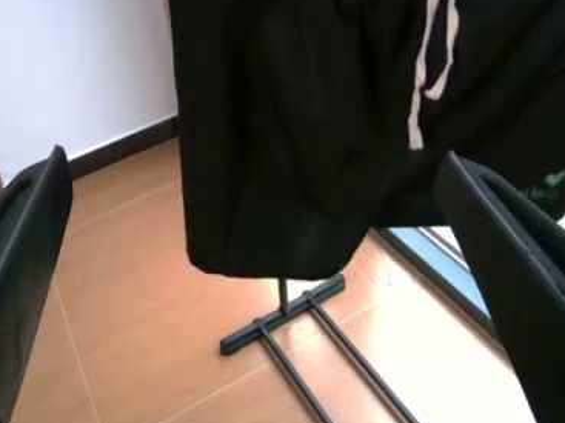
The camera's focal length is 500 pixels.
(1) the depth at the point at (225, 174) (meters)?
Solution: 0.551 meters.
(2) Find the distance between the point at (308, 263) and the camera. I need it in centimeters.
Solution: Depth: 64.2 centimeters.
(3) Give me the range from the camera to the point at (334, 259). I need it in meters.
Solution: Somewhere near 0.645 meters.
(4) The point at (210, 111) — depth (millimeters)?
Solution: About 502 millimeters.
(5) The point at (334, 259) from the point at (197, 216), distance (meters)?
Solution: roughly 0.184 meters
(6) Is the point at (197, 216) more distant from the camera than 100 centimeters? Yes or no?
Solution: No
